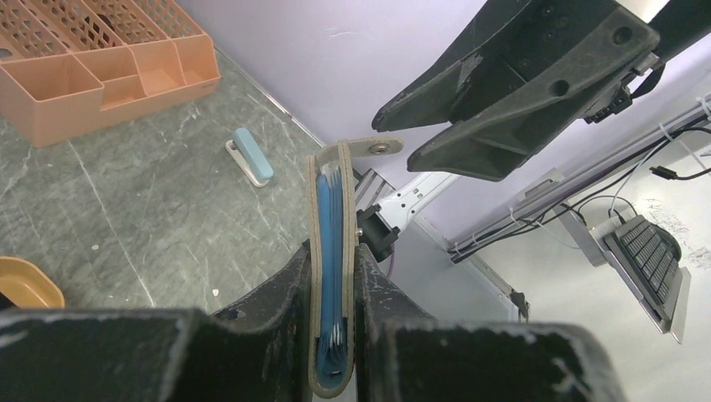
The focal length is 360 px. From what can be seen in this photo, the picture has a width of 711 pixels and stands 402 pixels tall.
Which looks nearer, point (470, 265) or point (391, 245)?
point (391, 245)

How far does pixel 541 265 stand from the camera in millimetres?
1054

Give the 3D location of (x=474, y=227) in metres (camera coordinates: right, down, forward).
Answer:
(0.289, 0.058, 0.868)

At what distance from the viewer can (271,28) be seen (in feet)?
2.587

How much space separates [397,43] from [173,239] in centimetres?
53.4

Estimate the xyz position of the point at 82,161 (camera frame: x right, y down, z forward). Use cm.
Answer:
(-38.1, -5.9, 50.2)

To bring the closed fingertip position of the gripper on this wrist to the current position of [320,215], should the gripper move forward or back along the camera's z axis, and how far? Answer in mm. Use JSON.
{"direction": "back", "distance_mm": 35}

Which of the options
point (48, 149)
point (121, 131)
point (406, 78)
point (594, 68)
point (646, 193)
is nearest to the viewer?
point (594, 68)

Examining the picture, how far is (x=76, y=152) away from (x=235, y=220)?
0.238 metres

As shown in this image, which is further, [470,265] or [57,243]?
[470,265]

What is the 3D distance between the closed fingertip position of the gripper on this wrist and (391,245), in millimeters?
443

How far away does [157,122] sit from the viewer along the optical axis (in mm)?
607

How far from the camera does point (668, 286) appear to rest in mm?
603

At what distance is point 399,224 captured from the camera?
0.568 m

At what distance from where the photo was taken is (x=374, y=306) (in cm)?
8.1

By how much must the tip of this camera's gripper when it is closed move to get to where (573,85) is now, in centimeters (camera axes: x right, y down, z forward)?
(11.0, -7.3, 2.1)

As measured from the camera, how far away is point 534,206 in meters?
0.761

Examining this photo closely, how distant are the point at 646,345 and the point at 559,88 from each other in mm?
1307

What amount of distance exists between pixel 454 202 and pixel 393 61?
350 mm

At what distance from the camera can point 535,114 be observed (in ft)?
0.648

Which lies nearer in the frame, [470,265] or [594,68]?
[594,68]

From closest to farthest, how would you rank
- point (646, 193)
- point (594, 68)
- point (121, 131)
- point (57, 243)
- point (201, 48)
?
point (594, 68) < point (57, 243) < point (121, 131) < point (201, 48) < point (646, 193)

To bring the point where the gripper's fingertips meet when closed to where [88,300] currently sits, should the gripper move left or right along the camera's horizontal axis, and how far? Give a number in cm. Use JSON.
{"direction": "left", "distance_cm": 30.7}

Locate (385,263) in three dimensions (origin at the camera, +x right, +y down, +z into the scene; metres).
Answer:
(0.064, 0.124, 0.751)

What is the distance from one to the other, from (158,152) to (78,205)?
0.146 m

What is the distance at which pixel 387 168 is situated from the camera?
88.2 cm

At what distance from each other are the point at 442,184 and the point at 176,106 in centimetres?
48.7
